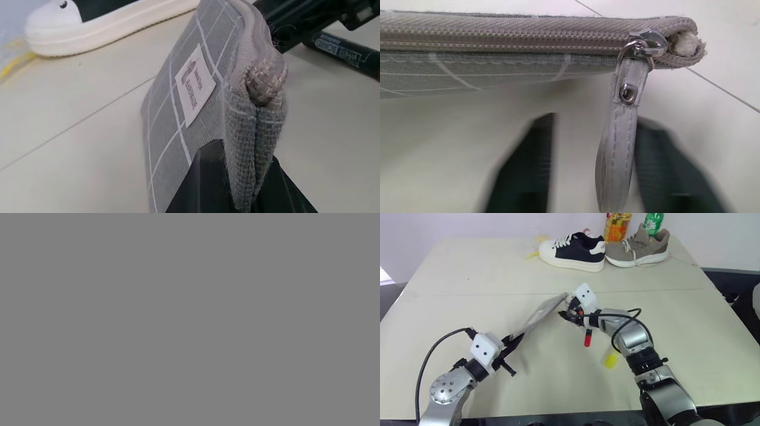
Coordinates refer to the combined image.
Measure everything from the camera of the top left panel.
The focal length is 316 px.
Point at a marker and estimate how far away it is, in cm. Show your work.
Location: (367, 62)
Opposite edges: (363, 74), (374, 49)
Apparent span = √((374 − 363)² + (74 − 49)²) = 27 px
Actual span ≈ 1.9 cm
Distance = focal length × actual span ÷ apparent span = 316 × 1.9 ÷ 27 = 22.2 cm
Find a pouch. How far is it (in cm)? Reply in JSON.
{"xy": [191, 90], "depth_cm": 14.4}
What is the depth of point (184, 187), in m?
0.07
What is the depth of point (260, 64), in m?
0.06
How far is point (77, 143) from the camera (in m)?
0.25
